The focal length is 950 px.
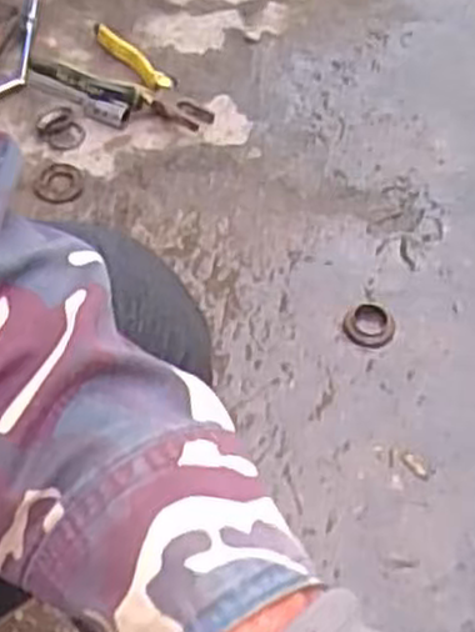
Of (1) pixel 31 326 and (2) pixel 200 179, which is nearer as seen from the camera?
(1) pixel 31 326

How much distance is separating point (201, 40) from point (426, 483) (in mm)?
520

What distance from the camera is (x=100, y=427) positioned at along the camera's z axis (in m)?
0.29

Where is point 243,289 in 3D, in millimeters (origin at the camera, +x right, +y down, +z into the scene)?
(4, -24, 821)

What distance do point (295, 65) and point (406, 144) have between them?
0.15 meters

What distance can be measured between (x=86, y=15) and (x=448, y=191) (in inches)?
17.74

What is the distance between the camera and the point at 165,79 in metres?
0.93

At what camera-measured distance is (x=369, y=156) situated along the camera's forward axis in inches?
35.48

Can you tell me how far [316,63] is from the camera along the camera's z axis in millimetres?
974

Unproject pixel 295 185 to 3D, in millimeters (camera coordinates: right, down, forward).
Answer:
(54, -123, 884)

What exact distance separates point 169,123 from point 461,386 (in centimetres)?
37.3

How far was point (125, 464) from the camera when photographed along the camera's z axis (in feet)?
0.94

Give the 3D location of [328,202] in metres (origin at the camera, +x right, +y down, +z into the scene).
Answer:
(0.083, -0.105, 0.874)

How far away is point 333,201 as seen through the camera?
0.88m

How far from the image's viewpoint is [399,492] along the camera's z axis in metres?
0.72

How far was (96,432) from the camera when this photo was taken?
290 millimetres

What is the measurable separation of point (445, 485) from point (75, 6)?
65.2 cm

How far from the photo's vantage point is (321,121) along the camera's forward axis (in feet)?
3.05

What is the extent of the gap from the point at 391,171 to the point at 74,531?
0.67m
